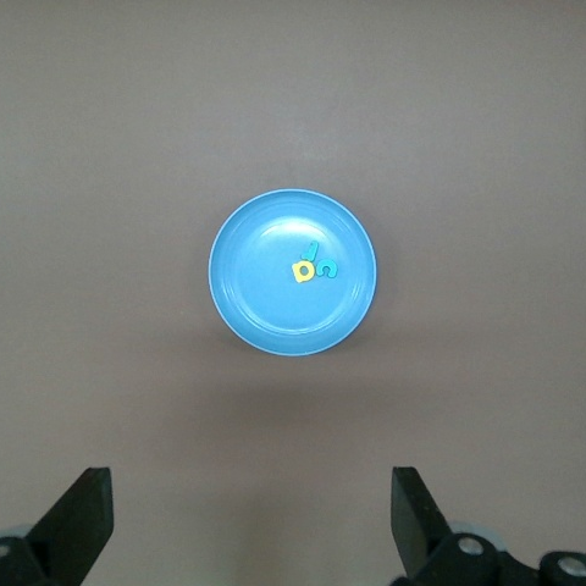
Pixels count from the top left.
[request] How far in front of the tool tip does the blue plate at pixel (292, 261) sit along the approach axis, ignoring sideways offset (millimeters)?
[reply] 414 mm
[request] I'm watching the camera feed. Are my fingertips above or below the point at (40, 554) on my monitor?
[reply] Above
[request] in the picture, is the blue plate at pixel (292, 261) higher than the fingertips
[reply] Yes
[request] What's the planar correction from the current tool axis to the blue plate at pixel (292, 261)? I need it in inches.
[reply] Right: 0.8 in; up: 2.8 in
